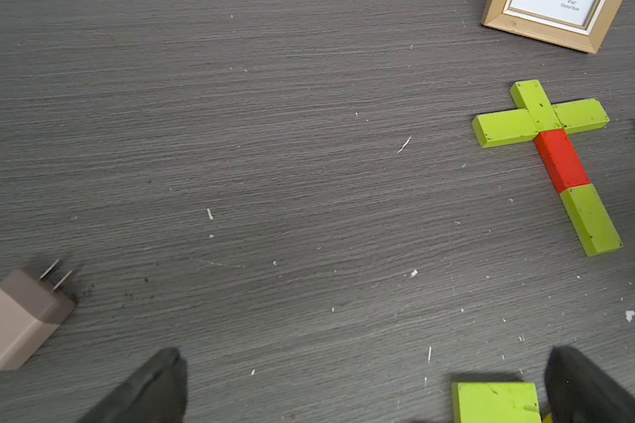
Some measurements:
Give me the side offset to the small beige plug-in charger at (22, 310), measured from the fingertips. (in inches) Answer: left: 8.6in
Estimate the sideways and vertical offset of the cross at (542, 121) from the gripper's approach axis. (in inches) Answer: right: 7.4in, down: 2.1in
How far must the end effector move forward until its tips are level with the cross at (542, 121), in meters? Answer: 0.297m
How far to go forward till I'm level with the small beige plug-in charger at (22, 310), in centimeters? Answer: 11.4cm
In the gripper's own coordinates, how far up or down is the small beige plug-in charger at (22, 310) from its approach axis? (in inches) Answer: down: 4.1in
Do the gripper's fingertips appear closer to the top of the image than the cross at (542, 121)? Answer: no
